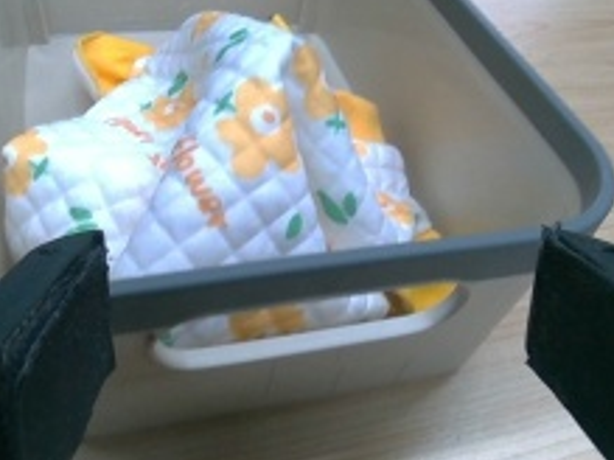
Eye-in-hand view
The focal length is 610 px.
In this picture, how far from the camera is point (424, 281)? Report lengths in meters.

0.156 meters

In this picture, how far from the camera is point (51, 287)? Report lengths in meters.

0.077 meters

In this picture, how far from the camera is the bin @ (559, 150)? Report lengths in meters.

0.202 meters

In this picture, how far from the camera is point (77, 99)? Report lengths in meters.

0.304 meters

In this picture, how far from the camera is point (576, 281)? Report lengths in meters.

0.090 meters

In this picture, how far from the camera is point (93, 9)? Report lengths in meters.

0.335 meters

